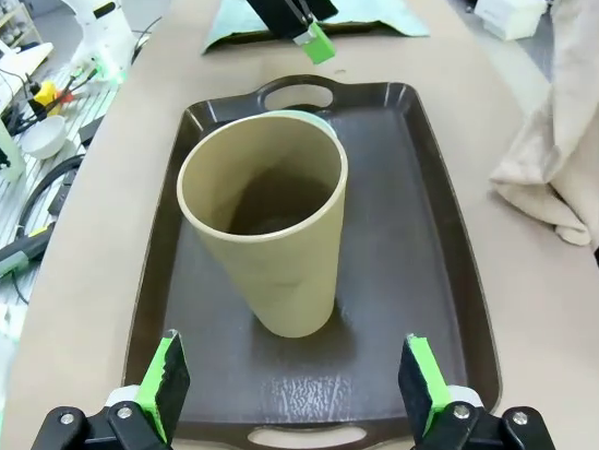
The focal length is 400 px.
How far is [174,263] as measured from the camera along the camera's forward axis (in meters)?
0.363

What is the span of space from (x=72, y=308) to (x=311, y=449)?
0.892 ft

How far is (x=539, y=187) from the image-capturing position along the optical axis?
0.355 metres

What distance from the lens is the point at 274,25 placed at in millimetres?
282

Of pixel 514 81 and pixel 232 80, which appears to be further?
pixel 514 81

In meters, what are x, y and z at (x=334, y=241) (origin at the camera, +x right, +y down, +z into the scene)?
(0.019, 0.009, 0.214)

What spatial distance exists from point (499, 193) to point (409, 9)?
447 mm

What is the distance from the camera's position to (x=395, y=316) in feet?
1.020

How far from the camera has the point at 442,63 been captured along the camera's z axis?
516 millimetres

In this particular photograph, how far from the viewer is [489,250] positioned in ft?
1.107

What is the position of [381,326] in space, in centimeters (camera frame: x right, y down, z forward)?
(6.6, 8.1, 30.7)

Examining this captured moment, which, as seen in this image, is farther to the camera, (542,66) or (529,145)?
(542,66)

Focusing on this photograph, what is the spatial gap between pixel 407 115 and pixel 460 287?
0.735 ft

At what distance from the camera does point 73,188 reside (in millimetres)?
452

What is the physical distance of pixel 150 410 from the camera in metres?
0.094

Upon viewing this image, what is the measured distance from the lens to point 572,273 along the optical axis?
31.1 cm

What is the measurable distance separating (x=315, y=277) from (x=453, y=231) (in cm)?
17.1

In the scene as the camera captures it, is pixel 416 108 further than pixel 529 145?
Yes

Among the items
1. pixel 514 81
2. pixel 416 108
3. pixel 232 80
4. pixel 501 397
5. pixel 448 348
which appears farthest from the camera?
pixel 514 81

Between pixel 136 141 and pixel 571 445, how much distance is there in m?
0.579

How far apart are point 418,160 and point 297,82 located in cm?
18.0

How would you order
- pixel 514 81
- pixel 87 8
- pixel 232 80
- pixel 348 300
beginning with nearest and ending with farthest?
1. pixel 348 300
2. pixel 232 80
3. pixel 87 8
4. pixel 514 81

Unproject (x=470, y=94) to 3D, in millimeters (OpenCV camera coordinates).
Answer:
(226, -172, 470)
